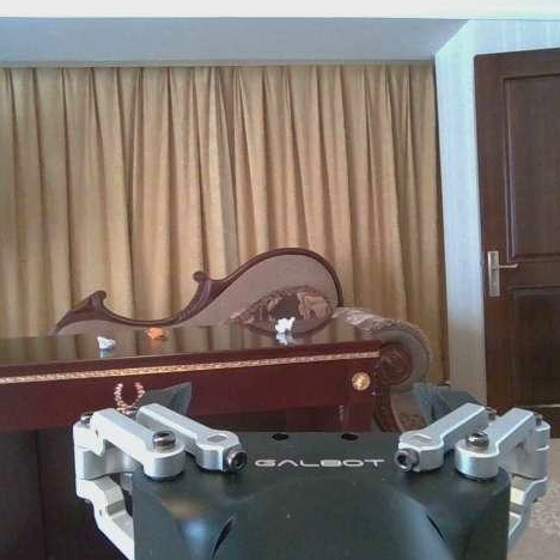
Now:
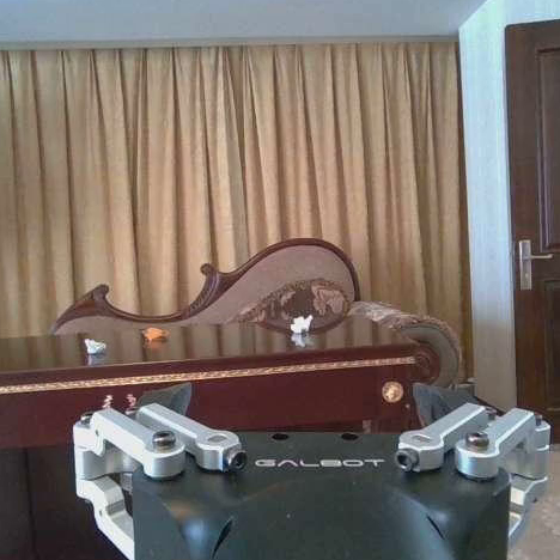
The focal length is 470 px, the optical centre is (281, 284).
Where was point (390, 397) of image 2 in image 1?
[359, 386]
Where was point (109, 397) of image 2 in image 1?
[120, 385]
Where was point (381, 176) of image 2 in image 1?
[363, 189]
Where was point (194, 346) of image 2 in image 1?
[186, 346]
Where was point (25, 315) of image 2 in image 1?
[24, 319]
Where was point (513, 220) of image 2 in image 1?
[483, 233]
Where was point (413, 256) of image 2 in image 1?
[393, 265]
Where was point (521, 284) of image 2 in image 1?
[489, 291]
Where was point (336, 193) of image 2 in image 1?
[322, 205]
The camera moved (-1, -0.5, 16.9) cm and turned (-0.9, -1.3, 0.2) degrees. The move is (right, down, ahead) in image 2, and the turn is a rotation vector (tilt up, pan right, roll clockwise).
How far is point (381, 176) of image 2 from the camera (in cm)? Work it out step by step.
Same point in image 1: (363, 189)
Lens distortion: small
With the camera's turn undone = (363, 189) rotated by (0.9, 1.3, -0.2) degrees = (374, 181)
Disparity in x = 374 - 381 = -7 px, too small to triangulate
Depth by eye ≈ 312.2 cm
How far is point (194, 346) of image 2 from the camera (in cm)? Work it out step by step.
Same point in image 1: (186, 346)
Lens distortion: small
With the camera's turn undone = (186, 346) rotated by (0.9, 1.3, -0.2) degrees = (197, 339)
Disparity in y = 339 - 346 = -7 px, too small to triangulate
Depth by eye ≈ 102.7 cm
